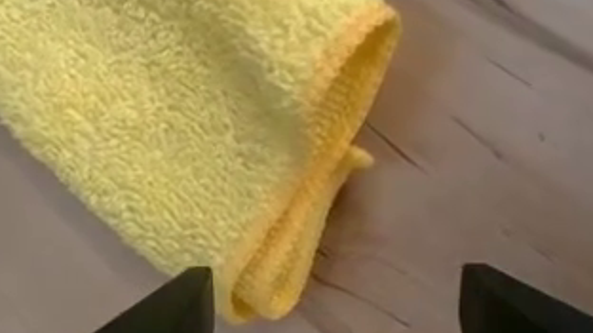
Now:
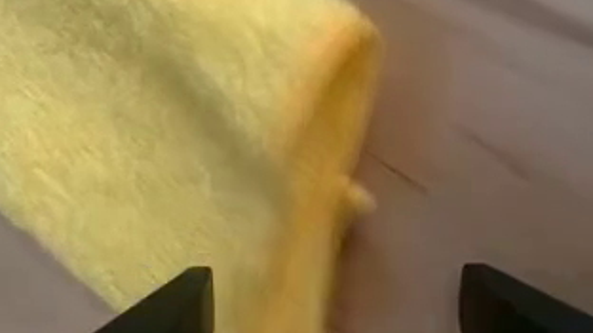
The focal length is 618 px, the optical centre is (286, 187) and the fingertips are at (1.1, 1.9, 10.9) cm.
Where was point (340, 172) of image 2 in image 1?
[346, 140]
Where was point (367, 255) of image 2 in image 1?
[357, 216]
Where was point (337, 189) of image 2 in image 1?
[342, 153]
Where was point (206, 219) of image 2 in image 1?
[227, 167]
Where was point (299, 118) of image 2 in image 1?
[325, 88]
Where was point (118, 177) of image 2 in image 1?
[148, 124]
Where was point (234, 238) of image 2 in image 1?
[251, 185]
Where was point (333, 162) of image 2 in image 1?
[344, 130]
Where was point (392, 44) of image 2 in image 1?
[405, 37]
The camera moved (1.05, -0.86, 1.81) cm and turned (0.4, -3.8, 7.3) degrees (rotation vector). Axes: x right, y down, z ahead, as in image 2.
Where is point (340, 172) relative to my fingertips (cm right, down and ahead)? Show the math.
Match in image 1: (346, 140)
Lens distortion: small
Corrected for the turn = (346, 140) rotated by (-0.4, 3.8, -7.3) degrees = (381, 134)
Parallax in x = 381 − 340 = 41 px
Pixels from centre = 381 − 286 = 95 px
Depth = (focal length × move right − pixels from centre × move ahead) / parallax = (618 × 1.05 − 95 × 1.81) / 41 = (648.9 − 171.95) / 41 = 476.95 / 41 = 11.6 cm
Right of the camera = (x − centre x) × depth / focal length = (340 − 286) × 11.6 / 618 = 1.0 cm
Down from the camera = (y − centre y) × depth / focal length = (172 − 187) × 11.6 / 618 = -0.3 cm
From the fingertips = (right, down, depth) − fingertips = (1.0, -0.3, 11.6) − (1.1, 1.9, 10.9) = (-0.1, -2.2, 0.7) cm
If I closed now, would that point be between the fingertips? maybe
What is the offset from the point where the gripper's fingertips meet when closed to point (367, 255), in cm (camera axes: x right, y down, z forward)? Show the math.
Match in image 1: (357, 216)
Lens distortion: small
Corrected for the turn = (357, 216) rotated by (-0.4, 3.8, -7.3) degrees = (402, 209)
Parallax in y = 209 − 255 = -46 px
Pixels from centre = 209 − 187 = 22 px
Depth = (focal length × move down − pixels from centre × move ahead) / parallax = (618 × (-0.86) − 22 × 1.81) / (-46) = (-531.48 − 39.82) / (-46) = -571.3 / (-46) = 12.4 cm
Right of the camera = (x − centre x) × depth / focal length = (367 − 286) × 12.4 / 618 = 1.6 cm
Down from the camera = (y − centre y) × depth / focal length = (255 − 187) × 12.4 / 618 = 1.4 cm
From the fingertips = (right, down, depth) − fingertips = (1.6, 1.4, 12.4) − (1.1, 1.9, 10.9) = (0.5, -0.5, 1.5) cm
If I closed now, would that point be between the fingertips? no
